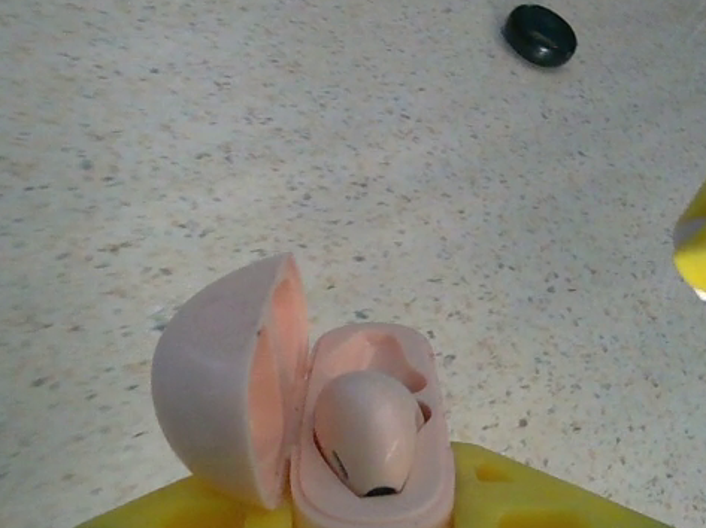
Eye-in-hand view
Q: What would you say the width of the seated earbud is?
a. 1.0 inches
b. 0.5 inches
A: b. 0.5 inches
Q: Of the two, the black puck and the pink charging case, which is closest to the camera?
a. the pink charging case
b. the black puck
A: a. the pink charging case
Q: What's the actual width across the black puck?
a. 1.2 inches
b. 1.9 inches
A: b. 1.9 inches
Q: Can you estimate how far the pink charging case at [239, 379] is from the black puck at [538, 33]?
a. 14.1 inches
b. 6.5 inches
c. 30.7 inches
d. 3.0 inches
A: a. 14.1 inches
